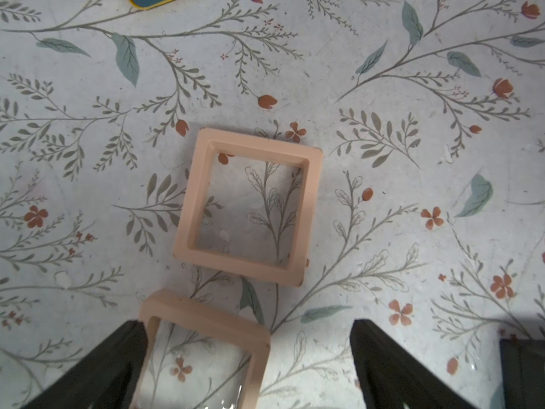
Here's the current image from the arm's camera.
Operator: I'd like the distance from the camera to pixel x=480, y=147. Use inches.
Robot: 5.6 in
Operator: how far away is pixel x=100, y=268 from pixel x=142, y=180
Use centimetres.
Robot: 5.5 cm
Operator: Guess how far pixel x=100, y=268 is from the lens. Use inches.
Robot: 5.1 in
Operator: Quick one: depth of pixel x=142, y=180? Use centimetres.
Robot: 13.6 cm
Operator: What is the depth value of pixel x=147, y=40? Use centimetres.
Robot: 14.6 cm
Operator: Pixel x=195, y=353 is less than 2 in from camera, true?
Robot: no
